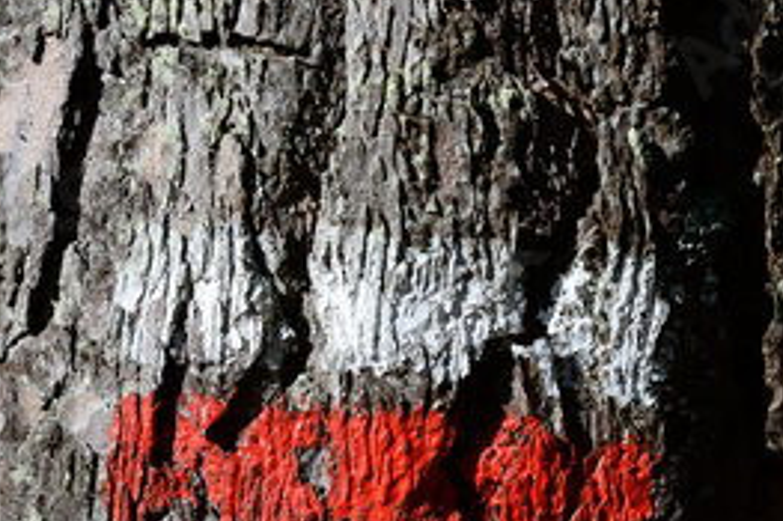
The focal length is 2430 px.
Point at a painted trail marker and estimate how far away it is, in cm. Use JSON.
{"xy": [379, 483], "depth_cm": 46.6}
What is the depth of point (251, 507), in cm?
47.1
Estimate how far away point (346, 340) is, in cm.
46.7
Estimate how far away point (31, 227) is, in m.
0.484
